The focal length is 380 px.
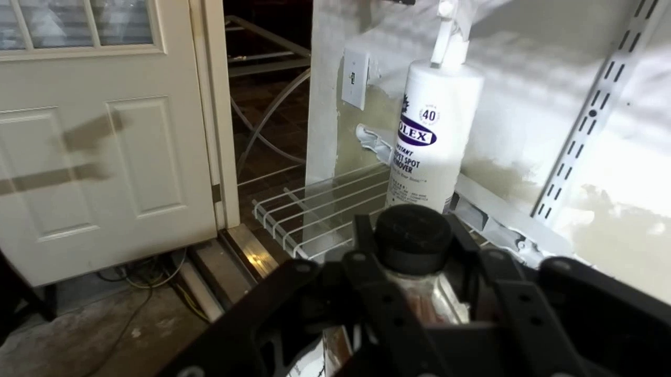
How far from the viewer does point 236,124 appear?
250.3cm

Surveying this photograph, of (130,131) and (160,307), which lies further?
(160,307)

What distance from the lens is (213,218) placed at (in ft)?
6.43

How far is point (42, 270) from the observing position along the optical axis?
1.70 metres

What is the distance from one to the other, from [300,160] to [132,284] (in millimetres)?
1254

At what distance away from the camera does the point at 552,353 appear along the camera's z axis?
0.07 metres

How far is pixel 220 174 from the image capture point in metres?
1.86

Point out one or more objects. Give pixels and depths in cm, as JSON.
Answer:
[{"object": "black-capped bottle", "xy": [414, 244], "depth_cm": 14.4}, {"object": "white Folex bottle", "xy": [432, 136], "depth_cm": 40.0}]

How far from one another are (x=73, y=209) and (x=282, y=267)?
183.0 centimetres

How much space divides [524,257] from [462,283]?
15.12 inches

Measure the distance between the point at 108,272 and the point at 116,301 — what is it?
0.21 metres

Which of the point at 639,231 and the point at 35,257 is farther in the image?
the point at 35,257

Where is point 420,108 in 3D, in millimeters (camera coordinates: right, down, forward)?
(83, -84, 393)

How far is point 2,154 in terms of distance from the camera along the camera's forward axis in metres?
1.35

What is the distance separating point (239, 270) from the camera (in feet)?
6.31

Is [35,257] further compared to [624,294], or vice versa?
[35,257]

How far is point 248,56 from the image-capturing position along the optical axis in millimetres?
2173

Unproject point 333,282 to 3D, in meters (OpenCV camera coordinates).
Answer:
(-0.002, 0.028, 0.119)
